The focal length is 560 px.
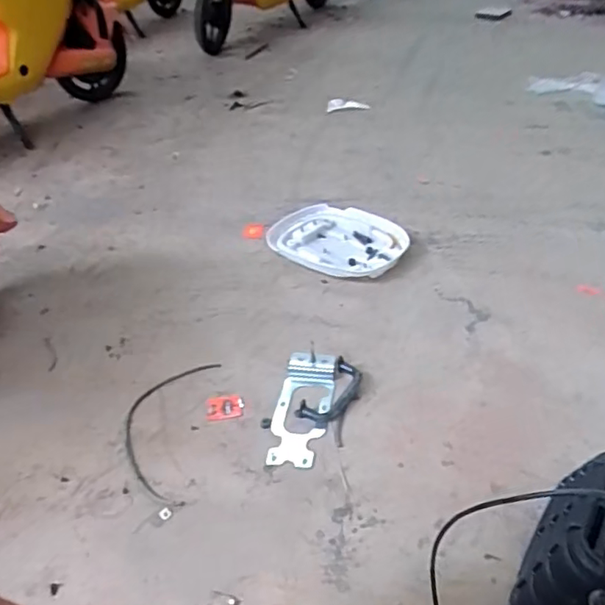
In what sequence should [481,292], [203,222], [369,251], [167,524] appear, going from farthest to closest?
[203,222] > [369,251] > [481,292] > [167,524]

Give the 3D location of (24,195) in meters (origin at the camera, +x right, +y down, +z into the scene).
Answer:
(-0.848, -0.325, 1.771)

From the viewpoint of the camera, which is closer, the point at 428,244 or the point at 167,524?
the point at 167,524

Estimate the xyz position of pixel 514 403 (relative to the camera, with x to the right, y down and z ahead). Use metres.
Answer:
(0.384, 0.183, 1.003)

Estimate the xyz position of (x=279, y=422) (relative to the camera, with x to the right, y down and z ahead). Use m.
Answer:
(-0.042, 0.223, 1.047)

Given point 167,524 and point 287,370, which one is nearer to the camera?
point 167,524

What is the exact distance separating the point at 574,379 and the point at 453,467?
12.77 inches

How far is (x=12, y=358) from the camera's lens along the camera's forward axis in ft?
4.05

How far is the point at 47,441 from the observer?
3.490 ft

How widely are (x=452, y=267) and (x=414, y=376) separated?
391 millimetres

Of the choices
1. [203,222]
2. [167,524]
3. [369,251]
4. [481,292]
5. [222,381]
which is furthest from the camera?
[203,222]

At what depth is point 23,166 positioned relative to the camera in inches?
78.16

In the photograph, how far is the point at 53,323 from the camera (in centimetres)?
130.6

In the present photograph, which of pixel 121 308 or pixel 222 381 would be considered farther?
pixel 121 308

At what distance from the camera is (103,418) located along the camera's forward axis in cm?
109.2

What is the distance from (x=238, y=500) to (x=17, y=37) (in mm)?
1705

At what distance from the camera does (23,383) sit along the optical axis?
46.31 inches

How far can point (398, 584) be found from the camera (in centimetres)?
78.6

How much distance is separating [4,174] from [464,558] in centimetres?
189.1

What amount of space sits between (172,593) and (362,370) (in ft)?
1.73

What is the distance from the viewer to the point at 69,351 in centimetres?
123.7

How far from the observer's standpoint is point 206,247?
1552 mm

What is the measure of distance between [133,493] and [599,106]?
83.19 inches
